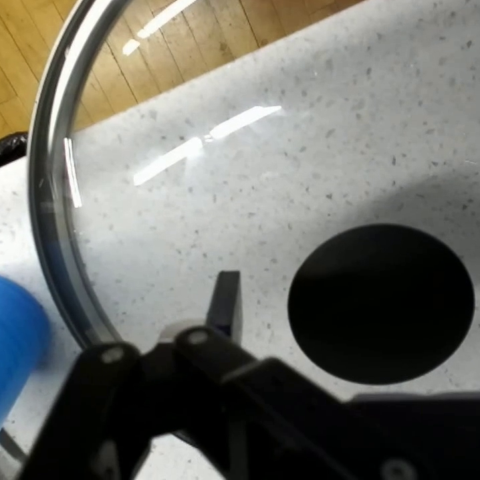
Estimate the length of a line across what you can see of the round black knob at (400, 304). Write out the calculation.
Actual size ≈ 5.7 cm
Endpoints: (287, 304), (474, 304)
Size in pixels = 474 − 287 = 187 px
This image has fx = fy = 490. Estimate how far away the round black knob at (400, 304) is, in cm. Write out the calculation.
Depth = focal length × actual size ÷ size in pixels = 490 × 5.7 ÷ 187 = 14.9 cm
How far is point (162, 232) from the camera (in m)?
0.220
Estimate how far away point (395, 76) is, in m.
0.189
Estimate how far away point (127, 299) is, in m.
0.235
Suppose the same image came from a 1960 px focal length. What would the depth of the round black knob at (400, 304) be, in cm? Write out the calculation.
Depth = focal length × actual size ÷ size in pixels = 1960 × 5.7 ÷ 187 = 59.7 cm
